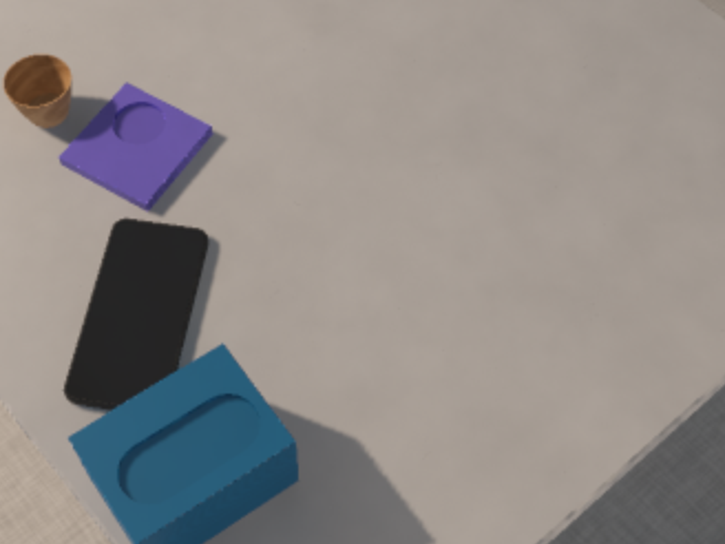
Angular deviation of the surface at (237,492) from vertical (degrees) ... 1
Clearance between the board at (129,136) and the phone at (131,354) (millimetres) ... 11
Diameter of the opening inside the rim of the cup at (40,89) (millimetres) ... 47
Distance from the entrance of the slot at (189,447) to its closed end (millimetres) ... 4
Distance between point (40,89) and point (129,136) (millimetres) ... 81
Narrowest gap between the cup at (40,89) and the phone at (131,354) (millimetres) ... 97
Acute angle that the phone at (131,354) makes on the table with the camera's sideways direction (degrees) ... 82
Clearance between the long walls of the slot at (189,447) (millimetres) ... 39
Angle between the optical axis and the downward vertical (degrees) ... 31
